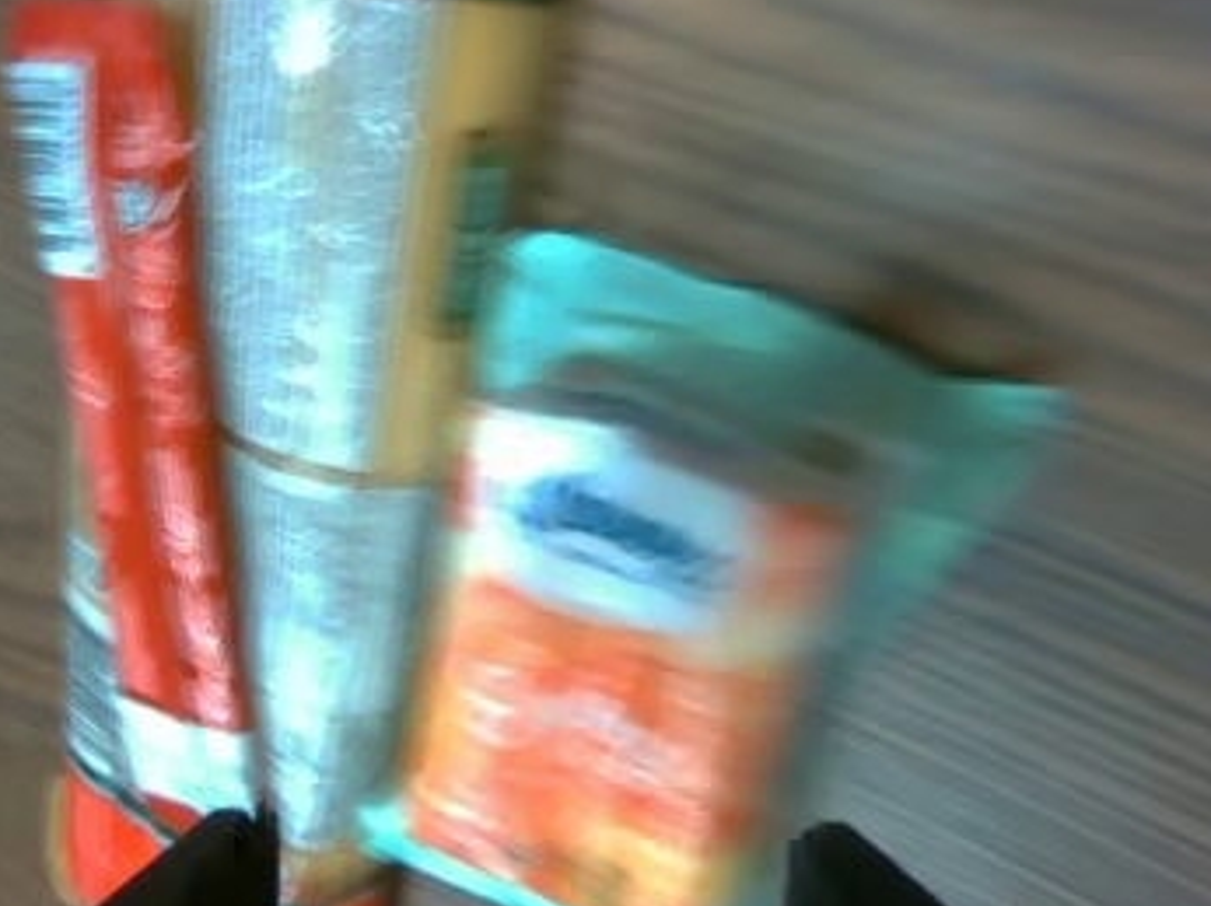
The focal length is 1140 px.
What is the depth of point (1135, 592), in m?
0.171
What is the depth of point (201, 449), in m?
0.189
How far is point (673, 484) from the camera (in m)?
0.145
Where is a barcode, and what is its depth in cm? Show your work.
Location: (47, 92)
Opposite edges: (46, 65), (59, 275)
Size in the image = √((59 − 46)² + (275 − 65)²) = 210 px
Real size ≈ 3.2 cm
Depth = focal length × real size / size in the image = 1140 × 3.2 / 210 = 17.4 cm
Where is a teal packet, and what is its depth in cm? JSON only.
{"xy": [733, 477], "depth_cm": 14.4}
